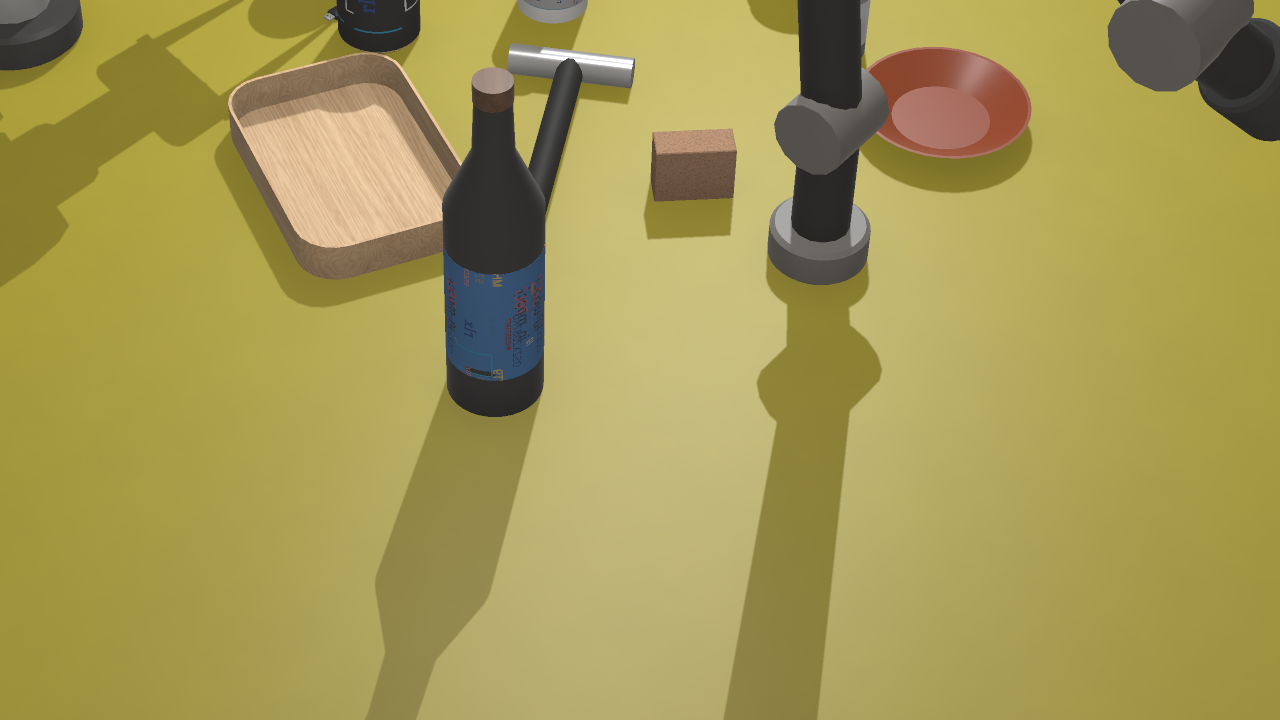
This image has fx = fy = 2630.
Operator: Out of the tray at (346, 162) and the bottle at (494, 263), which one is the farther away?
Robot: the tray
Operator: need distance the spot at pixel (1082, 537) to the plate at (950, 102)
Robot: 1.7 feet
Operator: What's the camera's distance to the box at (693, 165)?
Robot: 7.2 feet
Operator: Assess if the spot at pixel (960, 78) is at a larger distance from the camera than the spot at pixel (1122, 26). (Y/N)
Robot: Y
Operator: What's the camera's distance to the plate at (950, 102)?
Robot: 7.6 feet
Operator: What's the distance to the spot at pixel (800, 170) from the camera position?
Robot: 6.9 feet
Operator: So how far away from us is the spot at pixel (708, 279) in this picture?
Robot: 7.1 feet
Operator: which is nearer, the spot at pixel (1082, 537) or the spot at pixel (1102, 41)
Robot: the spot at pixel (1082, 537)
